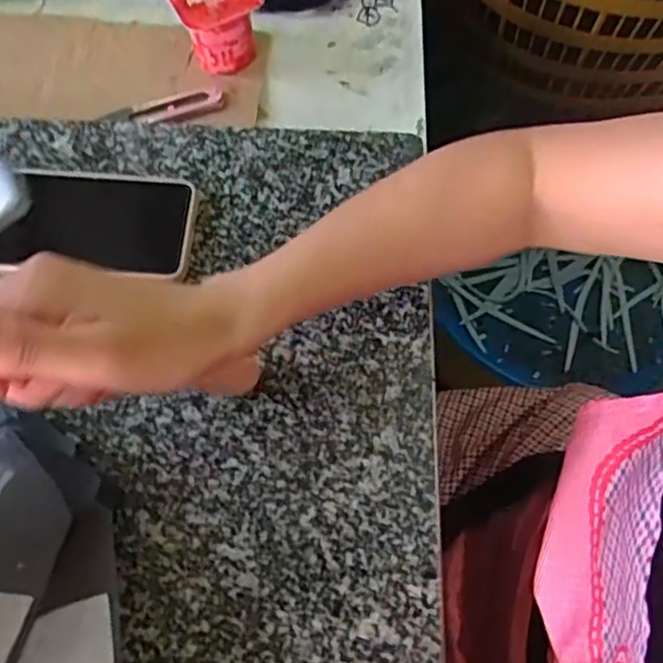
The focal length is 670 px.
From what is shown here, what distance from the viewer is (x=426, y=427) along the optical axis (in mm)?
418

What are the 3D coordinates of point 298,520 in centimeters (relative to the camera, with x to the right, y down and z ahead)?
(-1.9, 11.0, 39.7)

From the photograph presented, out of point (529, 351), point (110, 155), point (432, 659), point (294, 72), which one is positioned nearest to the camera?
point (432, 659)

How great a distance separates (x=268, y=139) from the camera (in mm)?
495

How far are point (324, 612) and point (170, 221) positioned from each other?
280 mm

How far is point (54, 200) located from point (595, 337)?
870mm

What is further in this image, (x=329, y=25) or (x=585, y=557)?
(x=329, y=25)

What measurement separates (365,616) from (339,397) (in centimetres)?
12.6

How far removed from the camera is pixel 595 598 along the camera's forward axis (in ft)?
1.186

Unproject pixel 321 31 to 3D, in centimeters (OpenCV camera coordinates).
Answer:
(-0.8, -25.1, 55.6)

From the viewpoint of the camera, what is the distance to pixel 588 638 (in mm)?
356

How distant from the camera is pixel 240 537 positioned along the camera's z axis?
1.290 feet

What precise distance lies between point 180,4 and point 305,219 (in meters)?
0.185

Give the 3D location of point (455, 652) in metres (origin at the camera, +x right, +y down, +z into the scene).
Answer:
(0.094, 0.241, 0.513)

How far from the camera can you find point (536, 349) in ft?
3.549

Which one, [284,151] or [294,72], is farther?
[294,72]

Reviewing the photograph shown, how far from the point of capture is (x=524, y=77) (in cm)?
80.7

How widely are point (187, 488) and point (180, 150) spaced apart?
0.242 m

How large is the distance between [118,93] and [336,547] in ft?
1.266

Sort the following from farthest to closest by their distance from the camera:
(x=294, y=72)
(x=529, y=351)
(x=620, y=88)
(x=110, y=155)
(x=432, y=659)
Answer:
(x=529, y=351) → (x=620, y=88) → (x=294, y=72) → (x=110, y=155) → (x=432, y=659)

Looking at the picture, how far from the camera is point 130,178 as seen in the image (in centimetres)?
47.0

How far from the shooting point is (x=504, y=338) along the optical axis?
107.8 centimetres

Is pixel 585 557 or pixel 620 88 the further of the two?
pixel 620 88
